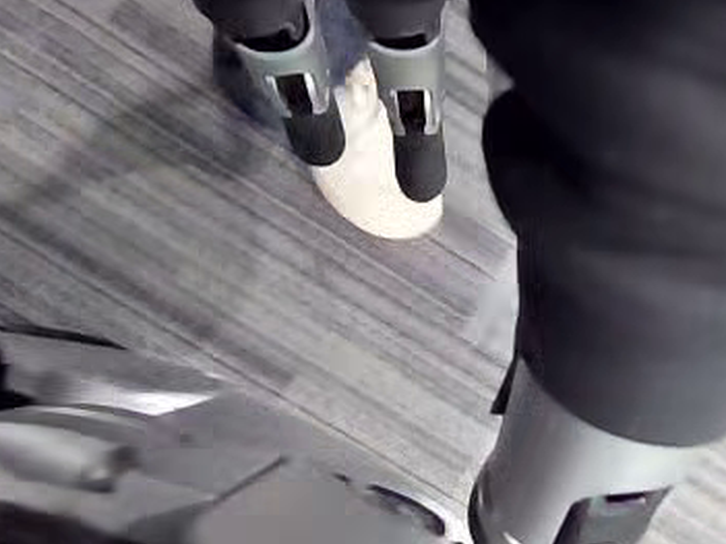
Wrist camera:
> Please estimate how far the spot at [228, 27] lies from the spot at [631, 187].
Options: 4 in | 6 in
4 in
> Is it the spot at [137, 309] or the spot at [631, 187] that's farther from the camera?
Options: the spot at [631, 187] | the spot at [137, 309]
the spot at [137, 309]
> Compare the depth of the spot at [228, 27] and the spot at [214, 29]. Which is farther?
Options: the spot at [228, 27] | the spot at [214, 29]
the spot at [214, 29]
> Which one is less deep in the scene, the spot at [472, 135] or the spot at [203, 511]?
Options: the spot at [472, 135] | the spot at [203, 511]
the spot at [203, 511]
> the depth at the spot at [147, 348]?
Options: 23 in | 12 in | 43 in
23 in
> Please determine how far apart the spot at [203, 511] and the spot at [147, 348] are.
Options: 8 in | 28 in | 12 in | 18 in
18 in
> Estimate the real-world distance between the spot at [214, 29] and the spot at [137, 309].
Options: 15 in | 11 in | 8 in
11 in
